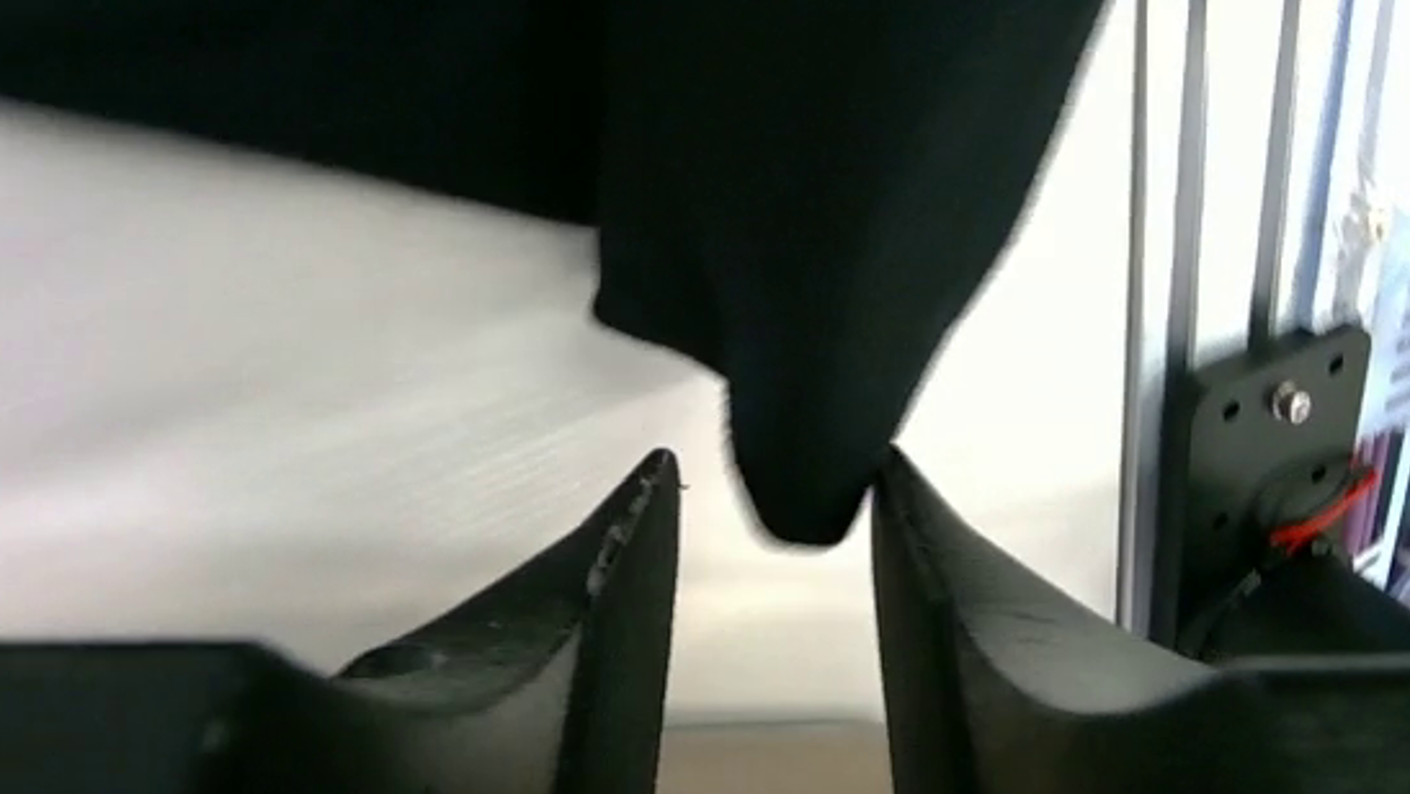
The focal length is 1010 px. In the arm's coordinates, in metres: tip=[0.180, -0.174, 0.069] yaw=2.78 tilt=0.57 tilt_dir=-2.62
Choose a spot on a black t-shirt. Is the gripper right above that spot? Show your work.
Black t-shirt: at (717, 29)
Where the gripper would land: (768, 470)
Gap right in the image ≈ 0.003 m
Gap up in the image ≈ 0.059 m
Image right, in the arm's axes = (cos(yaw), sin(yaw)) = (cos(2.78), sin(2.78)) = (-0.935, 0.354)
Image up, in the arm's axes = (-sin(yaw), cos(yaw)) = (-0.354, -0.935)
Move = gap right × image right + gap up × image up = 0.003 × (-0.935, 0.354) + 0.059 × (-0.354, -0.935) = (-0.024, -0.054) m
Target = tip + move = (0.180, -0.174) + (-0.024, -0.054) = (0.156, -0.228) m
Distance to move = √((-0.024)² + (-0.054)²) = 0.059 m
Lined up (within 0.02 m)? 0.059 ≥ 0.02, so no
